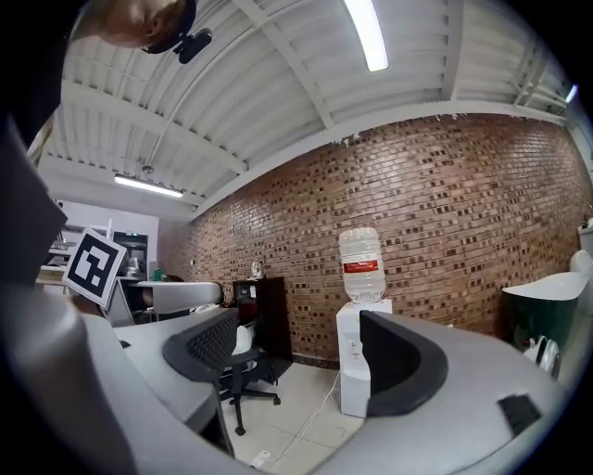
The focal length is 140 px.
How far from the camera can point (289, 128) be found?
1.596 metres

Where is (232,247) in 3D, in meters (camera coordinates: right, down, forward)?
(-1.017, 0.114, 2.034)

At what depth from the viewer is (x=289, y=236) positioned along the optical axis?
155.6cm

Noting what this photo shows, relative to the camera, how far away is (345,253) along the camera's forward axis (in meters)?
0.800

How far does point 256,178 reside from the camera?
1.943 meters

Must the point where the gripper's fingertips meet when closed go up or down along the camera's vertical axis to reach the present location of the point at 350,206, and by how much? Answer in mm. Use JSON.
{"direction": "up", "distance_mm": 371}

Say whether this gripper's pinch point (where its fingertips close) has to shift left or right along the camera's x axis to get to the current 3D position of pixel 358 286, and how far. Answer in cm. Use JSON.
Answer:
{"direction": "right", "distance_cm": 34.0}

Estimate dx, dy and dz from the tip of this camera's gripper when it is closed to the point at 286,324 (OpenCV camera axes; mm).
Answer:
(-118, 881, 1300)

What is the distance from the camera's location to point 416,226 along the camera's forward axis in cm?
96.9

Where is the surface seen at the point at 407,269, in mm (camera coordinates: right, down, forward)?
(911, 247, 979)

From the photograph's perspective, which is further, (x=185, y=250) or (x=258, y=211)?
(x=185, y=250)

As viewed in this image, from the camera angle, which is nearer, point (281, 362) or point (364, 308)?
point (364, 308)

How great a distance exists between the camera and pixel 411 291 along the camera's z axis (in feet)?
3.069

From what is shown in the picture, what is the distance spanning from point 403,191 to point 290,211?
1168 mm

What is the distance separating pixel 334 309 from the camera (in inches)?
48.79

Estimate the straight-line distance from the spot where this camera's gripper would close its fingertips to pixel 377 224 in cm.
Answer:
126.5

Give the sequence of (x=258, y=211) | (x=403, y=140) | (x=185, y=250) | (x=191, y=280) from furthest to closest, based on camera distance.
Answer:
(x=185, y=250) → (x=191, y=280) → (x=258, y=211) → (x=403, y=140)

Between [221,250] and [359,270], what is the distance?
2.169m

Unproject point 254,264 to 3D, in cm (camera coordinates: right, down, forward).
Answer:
(-47.7, 27.3, 147.2)

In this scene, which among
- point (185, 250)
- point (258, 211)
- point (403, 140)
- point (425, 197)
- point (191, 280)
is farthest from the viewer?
point (185, 250)

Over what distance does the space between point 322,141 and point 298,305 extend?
6.294ft

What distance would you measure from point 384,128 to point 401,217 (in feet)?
3.352

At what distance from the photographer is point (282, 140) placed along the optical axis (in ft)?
5.875

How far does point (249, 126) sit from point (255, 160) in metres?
0.662

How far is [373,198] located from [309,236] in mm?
724

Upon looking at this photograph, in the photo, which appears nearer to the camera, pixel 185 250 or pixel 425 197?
pixel 425 197

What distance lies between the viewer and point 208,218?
2.516 meters
